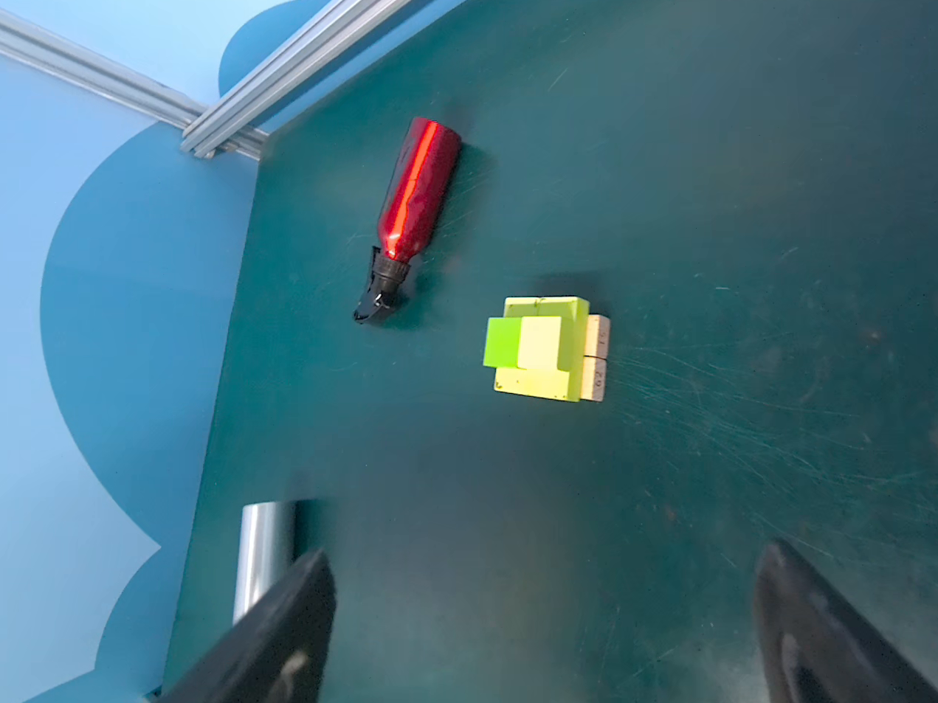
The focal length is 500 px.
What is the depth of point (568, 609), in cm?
30.1
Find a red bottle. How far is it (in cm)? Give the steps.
Pixel: (431, 149)
Opposite edges: (375, 313), (439, 123)
Size in pixels = √((439 - 375)² + (313 - 123)²) = 200 px
Physical size ≈ 16.5 cm
Distance = focal length · physical size / size in pixels = 500 · 16.5 / 200 = 41.2 cm
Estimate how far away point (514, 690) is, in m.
0.312
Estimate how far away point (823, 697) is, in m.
0.079
